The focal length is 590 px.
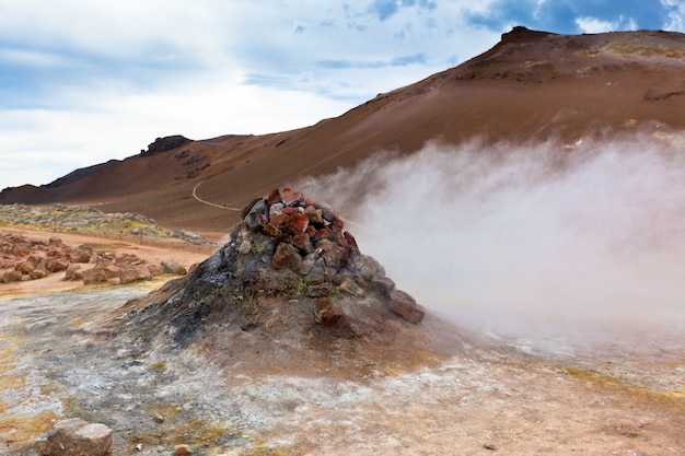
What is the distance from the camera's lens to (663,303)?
8.24 metres

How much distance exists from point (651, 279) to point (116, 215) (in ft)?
60.4

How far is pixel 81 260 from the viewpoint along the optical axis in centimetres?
1215

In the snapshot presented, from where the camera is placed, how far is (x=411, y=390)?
14.8 ft

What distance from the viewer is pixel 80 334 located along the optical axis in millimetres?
5961

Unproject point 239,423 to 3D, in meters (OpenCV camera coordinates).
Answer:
(-0.68, 1.30, 3.93)

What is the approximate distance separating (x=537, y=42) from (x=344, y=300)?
40675 mm

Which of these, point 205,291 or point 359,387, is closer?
point 359,387

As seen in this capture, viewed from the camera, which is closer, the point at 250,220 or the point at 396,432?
the point at 396,432

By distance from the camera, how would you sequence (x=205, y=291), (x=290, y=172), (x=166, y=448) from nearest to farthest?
(x=166, y=448) < (x=205, y=291) < (x=290, y=172)

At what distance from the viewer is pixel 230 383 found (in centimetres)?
459

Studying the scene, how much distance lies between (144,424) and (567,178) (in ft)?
65.3

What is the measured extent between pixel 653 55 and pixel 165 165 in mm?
46665

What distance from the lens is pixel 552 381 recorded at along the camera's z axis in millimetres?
4801

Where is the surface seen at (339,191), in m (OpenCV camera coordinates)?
(-0.13, -1.72, 28.30)

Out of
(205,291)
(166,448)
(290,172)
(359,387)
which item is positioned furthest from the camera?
(290,172)

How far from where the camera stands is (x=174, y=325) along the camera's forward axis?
5.61 metres

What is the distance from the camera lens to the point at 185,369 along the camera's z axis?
16.1ft

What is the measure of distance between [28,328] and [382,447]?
4533mm

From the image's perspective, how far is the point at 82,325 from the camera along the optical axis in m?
6.28

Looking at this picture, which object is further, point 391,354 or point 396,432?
point 391,354

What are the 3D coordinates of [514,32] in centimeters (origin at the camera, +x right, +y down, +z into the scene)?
(1287, -1463, 4441)

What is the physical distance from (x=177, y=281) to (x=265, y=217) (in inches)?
51.2
